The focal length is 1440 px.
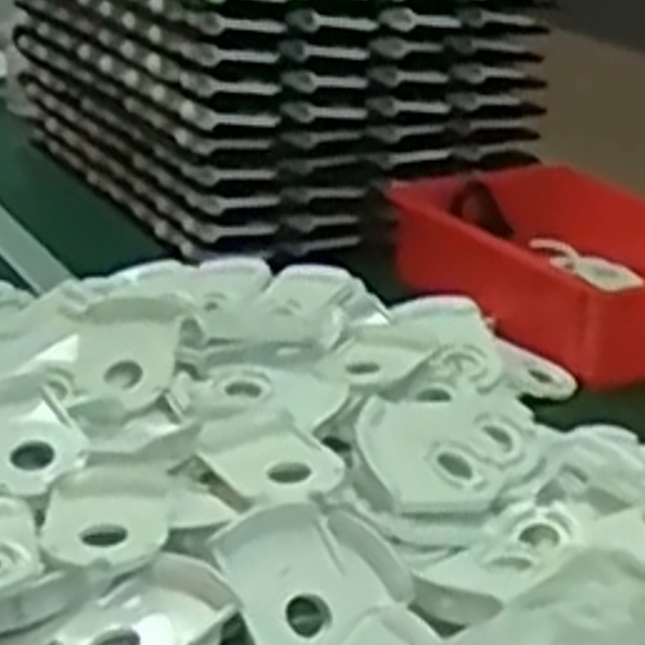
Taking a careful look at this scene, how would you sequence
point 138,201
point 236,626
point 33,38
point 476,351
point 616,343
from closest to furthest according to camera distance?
point 236,626
point 476,351
point 616,343
point 138,201
point 33,38

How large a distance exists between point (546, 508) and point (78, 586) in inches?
10.36

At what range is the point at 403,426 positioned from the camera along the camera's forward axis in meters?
0.817

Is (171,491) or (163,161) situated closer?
(171,491)

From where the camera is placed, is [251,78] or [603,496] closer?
[603,496]

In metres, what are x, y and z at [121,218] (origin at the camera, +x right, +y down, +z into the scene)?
(-0.206, -0.107, 1.489)

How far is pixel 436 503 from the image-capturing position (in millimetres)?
760

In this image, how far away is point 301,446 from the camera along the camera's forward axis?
0.776 m

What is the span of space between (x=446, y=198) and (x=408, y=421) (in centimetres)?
55.8

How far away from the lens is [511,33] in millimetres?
1383

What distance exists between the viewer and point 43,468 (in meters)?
0.753

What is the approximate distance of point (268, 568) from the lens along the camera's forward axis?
0.694 metres

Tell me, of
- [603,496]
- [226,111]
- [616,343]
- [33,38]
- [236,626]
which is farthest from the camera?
[33,38]

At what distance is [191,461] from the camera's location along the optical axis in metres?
0.768

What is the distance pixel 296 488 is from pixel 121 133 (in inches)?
31.10

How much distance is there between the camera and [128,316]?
902 mm

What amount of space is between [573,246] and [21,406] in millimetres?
782

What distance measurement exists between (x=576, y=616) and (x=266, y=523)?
0.153m

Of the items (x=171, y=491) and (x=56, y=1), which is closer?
(x=171, y=491)

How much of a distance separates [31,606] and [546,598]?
23.4 centimetres

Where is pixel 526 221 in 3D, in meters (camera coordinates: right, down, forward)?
(0.200, -0.099, 1.403)

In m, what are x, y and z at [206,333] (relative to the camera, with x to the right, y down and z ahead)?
(-0.071, 0.007, 0.894)

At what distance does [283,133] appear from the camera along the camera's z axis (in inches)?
50.43
